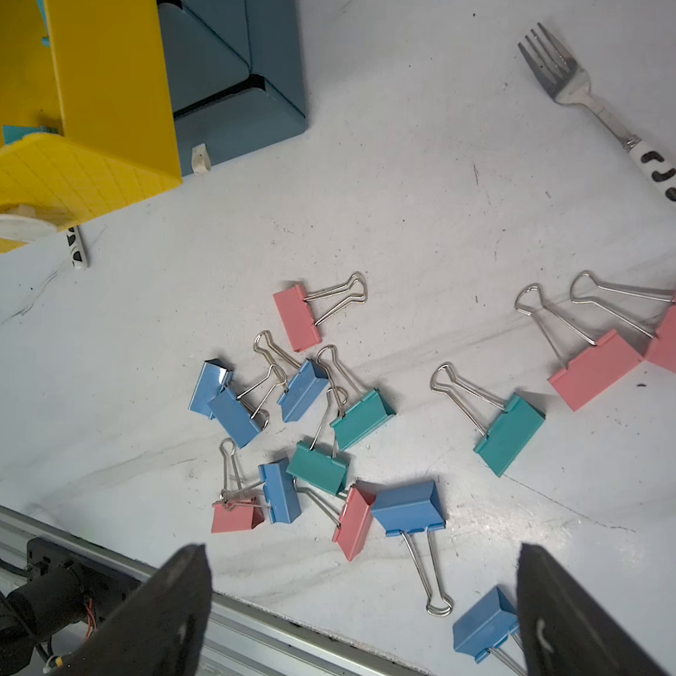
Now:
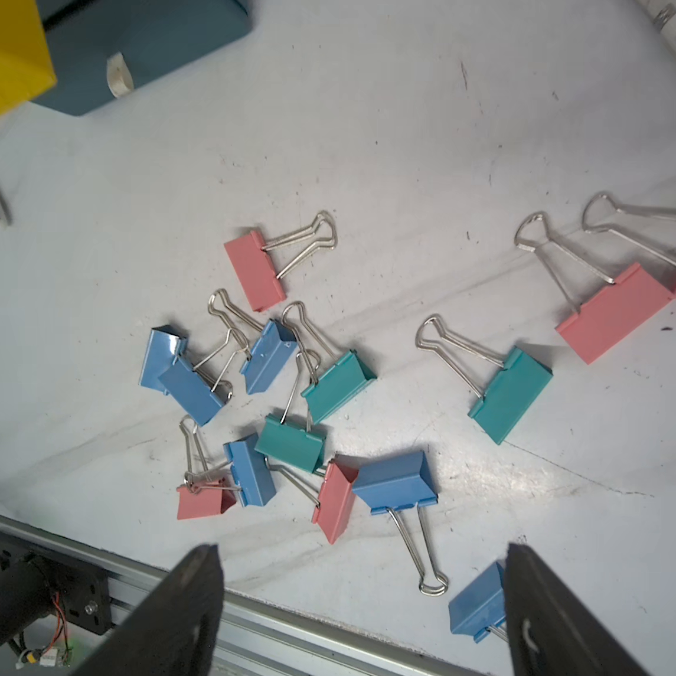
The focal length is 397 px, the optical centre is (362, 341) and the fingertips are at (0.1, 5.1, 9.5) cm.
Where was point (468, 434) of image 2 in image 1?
[473, 467]
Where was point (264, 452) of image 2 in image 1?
[294, 474]
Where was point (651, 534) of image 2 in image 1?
[633, 565]
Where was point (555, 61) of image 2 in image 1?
[548, 168]
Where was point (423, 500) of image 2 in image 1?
[433, 525]
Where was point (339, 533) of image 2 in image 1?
[356, 553]
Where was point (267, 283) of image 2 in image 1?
[306, 328]
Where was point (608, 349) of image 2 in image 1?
[592, 399]
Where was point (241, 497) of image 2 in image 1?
[270, 515]
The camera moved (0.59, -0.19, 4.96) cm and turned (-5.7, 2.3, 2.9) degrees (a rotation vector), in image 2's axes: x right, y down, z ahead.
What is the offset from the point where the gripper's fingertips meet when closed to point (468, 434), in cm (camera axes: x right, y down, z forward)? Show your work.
Match in image 1: (473, 467)
Lens distortion: small, but non-square pixels can throw off triangulation
Depth ≈ 25.5 cm
Right of the camera ≈ 6.9 cm
Down from the camera ≈ 5.6 cm
From the fingertips = (right, down, depth) - fingertips = (6.9, 5.6, 25.5) - (0.1, 5.1, 9.5) = (6.8, 0.5, 16.0) cm
Would closing now pinch that exact spot? no
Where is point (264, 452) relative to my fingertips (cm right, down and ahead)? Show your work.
Match in image 1: (294, 474)
Lens distortion: small
Without the rotation = (294, 474) rotated by (5.7, -2.3, -2.9) degrees = (285, 436)
Shift in x = 285 - 264 = 21 px
Pixels from centre = 285 - 362 = -77 px
Depth = (focal length * move right - pixels from centre * move ahead) / shift = (397 * 0.59 - (-77) * 4.96) / 21 = (234.23 - (-381.92)) / 21 = 616.15 / 21 = 29.3 cm
Right of the camera ≈ -7.2 cm
Down from the camera ≈ 7.7 cm
From the fingertips = (right, down, depth) - fingertips = (-7.2, 7.7, 29.3) - (0.1, 5.1, 9.5) = (-7.3, 2.6, 19.8) cm
Would closing now pinch that exact spot? no
